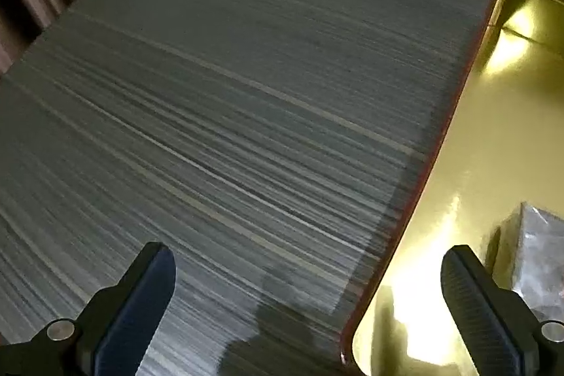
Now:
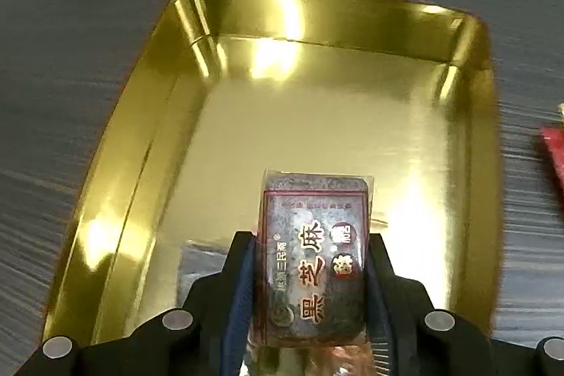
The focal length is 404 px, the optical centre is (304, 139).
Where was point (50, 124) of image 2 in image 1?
[318, 49]
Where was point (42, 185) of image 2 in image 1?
[305, 106]
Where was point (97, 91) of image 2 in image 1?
[378, 35]
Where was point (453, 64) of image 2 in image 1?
out of view
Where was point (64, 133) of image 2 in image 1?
[338, 62]
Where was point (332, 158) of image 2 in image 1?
out of view
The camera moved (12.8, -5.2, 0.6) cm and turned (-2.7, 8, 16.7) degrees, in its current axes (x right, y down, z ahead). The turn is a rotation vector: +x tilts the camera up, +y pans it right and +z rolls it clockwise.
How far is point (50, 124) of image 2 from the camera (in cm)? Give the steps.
Match in image 1: (318, 49)
Lens distortion: too large to triangulate
Depth: about 23.3 cm
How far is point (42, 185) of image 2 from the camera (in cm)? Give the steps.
Match in image 1: (305, 106)
Lens distortion: too large to triangulate
Depth: about 21.3 cm
